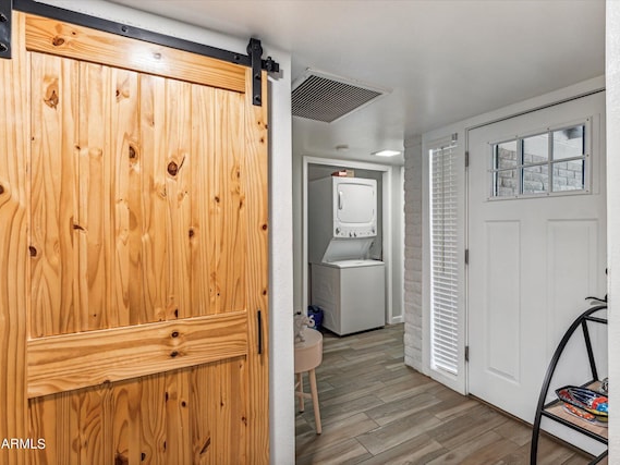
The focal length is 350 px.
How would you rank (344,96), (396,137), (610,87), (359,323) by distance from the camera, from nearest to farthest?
(610,87) < (344,96) < (396,137) < (359,323)

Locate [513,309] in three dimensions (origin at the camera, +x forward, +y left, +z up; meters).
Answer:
(2.39, -1.42, -0.54)

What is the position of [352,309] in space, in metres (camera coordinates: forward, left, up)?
(4.25, -0.52, -0.95)

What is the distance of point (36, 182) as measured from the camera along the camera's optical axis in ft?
3.81

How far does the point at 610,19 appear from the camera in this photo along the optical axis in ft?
1.59

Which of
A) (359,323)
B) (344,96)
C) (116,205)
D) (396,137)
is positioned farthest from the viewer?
(359,323)

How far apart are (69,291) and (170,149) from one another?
0.62m

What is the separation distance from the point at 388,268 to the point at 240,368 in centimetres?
342

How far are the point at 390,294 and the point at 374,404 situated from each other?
2140 millimetres

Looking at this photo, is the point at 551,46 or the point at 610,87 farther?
the point at 551,46

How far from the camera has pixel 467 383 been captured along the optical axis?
274 cm

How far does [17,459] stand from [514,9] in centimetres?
236

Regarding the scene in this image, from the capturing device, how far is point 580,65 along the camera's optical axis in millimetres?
1789

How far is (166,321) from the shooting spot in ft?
4.47

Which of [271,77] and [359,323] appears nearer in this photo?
[271,77]

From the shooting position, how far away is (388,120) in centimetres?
276

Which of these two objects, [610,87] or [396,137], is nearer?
[610,87]

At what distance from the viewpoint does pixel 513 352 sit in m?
2.40

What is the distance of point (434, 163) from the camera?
3.05m

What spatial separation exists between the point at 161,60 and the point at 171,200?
0.54 meters

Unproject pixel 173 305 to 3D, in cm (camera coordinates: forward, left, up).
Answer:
(138, 54, -29)

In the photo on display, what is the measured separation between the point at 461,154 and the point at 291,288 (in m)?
1.88

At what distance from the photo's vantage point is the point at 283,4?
132 centimetres
